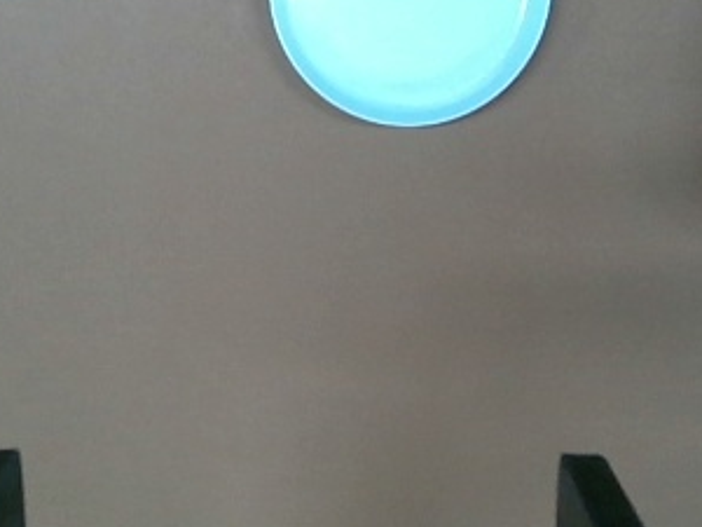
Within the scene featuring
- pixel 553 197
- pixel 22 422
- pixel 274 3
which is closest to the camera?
pixel 274 3

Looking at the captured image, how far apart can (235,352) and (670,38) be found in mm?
375

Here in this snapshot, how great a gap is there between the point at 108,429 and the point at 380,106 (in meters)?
0.311

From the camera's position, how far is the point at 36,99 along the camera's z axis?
2.049 ft

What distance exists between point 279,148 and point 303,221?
54 mm

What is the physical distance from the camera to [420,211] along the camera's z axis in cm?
63.6

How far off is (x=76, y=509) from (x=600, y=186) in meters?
0.453

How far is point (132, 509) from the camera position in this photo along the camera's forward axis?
2.295ft

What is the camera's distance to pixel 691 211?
0.630m

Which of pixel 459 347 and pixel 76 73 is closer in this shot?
pixel 76 73

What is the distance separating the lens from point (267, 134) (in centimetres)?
62.6

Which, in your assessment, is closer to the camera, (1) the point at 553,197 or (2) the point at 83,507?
(1) the point at 553,197

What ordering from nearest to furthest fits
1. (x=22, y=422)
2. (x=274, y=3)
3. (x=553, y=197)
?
1. (x=274, y=3)
2. (x=553, y=197)
3. (x=22, y=422)

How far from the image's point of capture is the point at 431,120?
1.978 feet

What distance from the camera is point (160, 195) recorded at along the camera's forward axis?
0.639 m

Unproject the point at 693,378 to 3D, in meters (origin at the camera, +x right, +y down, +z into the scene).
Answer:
(0.245, 0.080, 0.659)

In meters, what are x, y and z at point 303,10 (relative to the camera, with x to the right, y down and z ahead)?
(-0.032, -0.170, 0.595)

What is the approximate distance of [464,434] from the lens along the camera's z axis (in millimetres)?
676

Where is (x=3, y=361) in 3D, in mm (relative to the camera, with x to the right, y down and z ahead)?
(-255, 71, 674)

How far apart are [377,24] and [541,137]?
137mm

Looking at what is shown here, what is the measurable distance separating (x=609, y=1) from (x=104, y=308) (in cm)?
41.4

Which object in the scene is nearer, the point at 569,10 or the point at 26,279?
the point at 569,10

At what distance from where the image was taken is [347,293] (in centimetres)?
65.2
